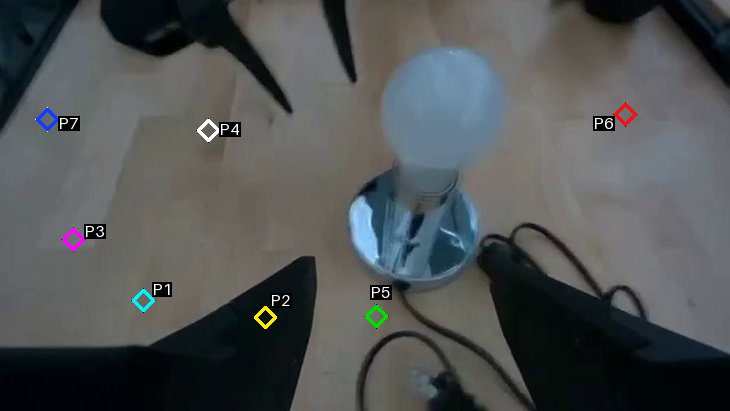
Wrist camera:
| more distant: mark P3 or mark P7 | Mark P7 |
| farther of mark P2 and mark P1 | Mark P1 |
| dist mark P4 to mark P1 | 16 centimetres |
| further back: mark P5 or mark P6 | Mark P6 |
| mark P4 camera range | 34 centimetres |
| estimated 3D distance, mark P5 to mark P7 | 35 centimetres |
